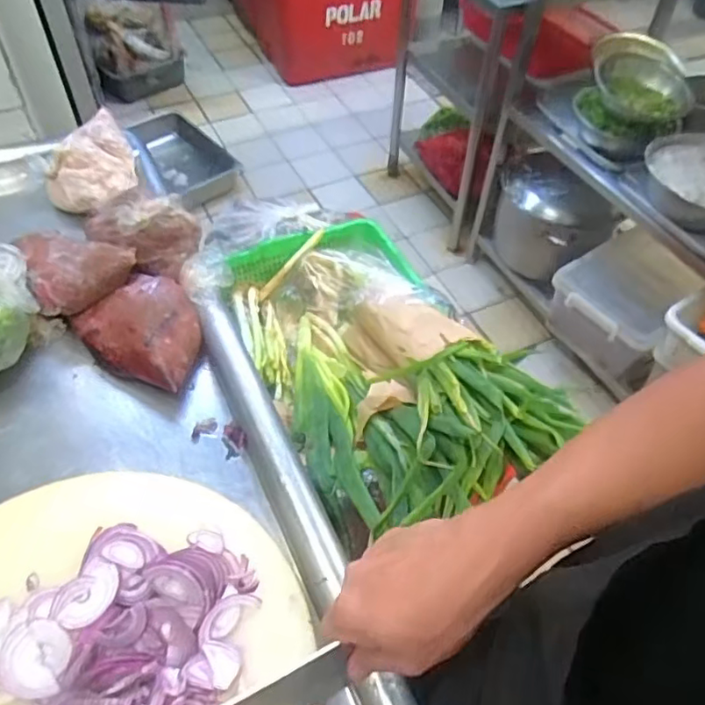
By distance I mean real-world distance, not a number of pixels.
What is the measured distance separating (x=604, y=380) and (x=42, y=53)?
1.511m

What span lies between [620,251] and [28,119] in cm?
138.6

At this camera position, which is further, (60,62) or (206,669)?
(60,62)

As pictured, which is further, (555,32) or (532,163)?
(555,32)

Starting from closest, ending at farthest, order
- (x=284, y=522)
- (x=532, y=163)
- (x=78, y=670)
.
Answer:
(x=78, y=670) < (x=284, y=522) < (x=532, y=163)

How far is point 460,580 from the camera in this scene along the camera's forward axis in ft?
1.119

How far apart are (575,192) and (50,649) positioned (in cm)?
158.4

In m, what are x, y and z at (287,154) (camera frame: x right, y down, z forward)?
(-0.255, -0.771, 2.309)

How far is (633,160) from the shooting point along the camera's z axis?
1389 mm

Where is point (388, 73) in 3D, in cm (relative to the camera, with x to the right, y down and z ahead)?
(15.7, -120.1, 254.8)

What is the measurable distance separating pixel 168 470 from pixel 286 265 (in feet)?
1.687

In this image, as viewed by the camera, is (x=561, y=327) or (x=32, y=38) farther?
(x=561, y=327)

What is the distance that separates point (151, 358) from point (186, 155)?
5.807ft

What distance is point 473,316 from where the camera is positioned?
182.4 cm

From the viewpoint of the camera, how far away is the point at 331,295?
1.055 meters

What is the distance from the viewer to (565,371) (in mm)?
1775

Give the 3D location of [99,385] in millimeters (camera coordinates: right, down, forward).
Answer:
(-302, 39, 707)

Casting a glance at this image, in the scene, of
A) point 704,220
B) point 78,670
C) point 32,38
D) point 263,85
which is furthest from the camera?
point 263,85

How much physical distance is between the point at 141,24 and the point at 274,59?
0.525 m

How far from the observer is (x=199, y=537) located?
1.713ft

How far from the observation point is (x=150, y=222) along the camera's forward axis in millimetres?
763

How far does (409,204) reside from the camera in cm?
210.3

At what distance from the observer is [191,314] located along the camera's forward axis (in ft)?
2.410
